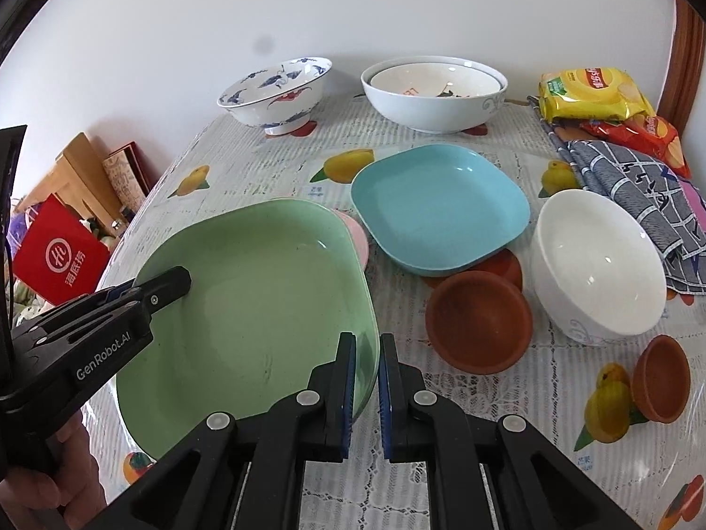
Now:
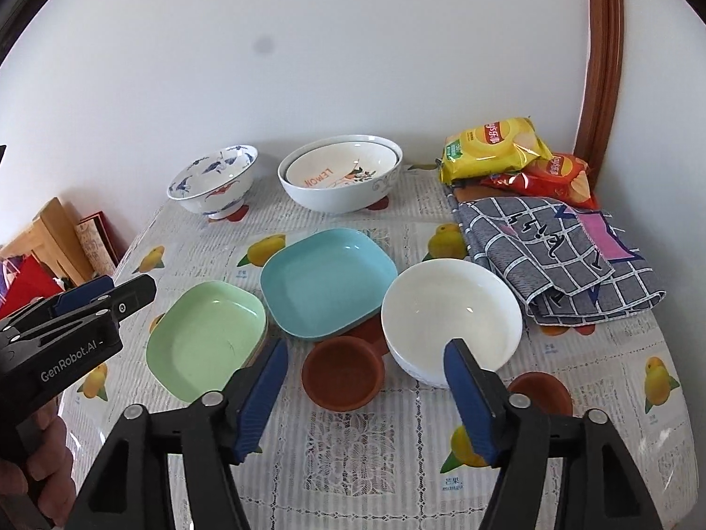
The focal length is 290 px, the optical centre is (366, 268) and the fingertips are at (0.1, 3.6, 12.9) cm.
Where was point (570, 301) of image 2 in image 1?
[679, 266]
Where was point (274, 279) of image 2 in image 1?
[366, 197]
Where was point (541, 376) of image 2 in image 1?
[671, 341]
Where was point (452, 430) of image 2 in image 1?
[586, 398]
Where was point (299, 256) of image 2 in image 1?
[396, 173]
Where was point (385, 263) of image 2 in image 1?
[510, 191]
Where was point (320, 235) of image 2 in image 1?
[421, 150]
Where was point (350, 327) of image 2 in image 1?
[476, 262]
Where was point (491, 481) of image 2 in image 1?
[616, 460]
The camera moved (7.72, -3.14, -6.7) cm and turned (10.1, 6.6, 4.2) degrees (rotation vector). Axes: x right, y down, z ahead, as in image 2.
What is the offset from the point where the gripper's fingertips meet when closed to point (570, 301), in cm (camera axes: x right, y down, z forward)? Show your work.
Match in image 1: (679, 266)
Lens distortion: too large to triangulate
Depth by eye ~ 26.8 cm
Right of the camera ~ 23.1 cm
Down from the camera ~ 3.7 cm
From the fingertips = (right, down, depth) - fingertips = (23.1, 3.7, 26.8) - (0.1, 3.6, 12.9) = (23.0, 0.1, 13.9) cm
If I closed now, would that point be between the fingertips? no
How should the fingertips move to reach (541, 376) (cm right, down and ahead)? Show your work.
Match in image 1: (671, 341)
Lens distortion: too large to triangulate
Depth by eye ~ 21.0 cm
Right of the camera ~ 15.5 cm
Down from the camera ~ 9.6 cm
From the fingertips = (right, down, depth) - fingertips = (15.5, 9.6, 21.0) - (0.1, 3.6, 12.9) = (15.4, 6.0, 8.1) cm
If I closed now, would that point be between the fingertips? no
